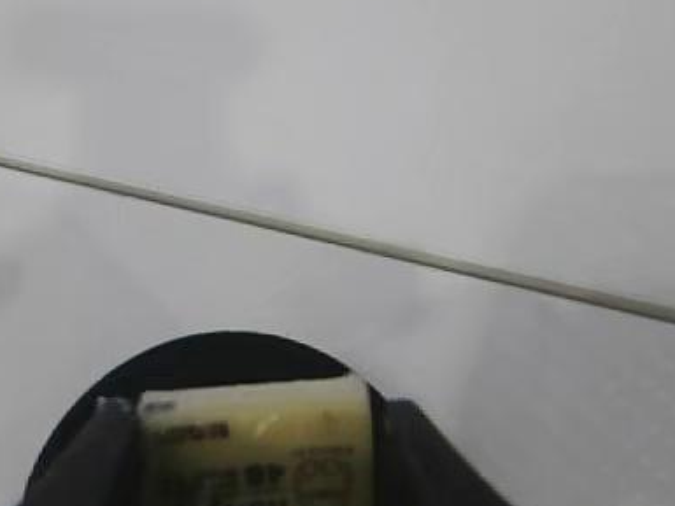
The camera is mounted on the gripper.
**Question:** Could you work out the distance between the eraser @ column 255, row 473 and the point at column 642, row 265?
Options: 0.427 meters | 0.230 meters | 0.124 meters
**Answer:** 0.230 meters

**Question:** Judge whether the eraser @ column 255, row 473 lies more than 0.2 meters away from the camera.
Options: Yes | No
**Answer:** No

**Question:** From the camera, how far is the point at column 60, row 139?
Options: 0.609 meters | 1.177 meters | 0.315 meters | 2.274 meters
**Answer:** 0.315 meters

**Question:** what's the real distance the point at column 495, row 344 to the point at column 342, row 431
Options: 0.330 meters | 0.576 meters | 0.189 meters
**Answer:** 0.189 meters

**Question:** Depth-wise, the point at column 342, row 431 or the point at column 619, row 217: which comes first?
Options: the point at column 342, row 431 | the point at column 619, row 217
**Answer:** the point at column 342, row 431

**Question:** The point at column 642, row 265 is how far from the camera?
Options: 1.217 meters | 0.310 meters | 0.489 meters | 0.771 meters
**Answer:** 0.310 meters

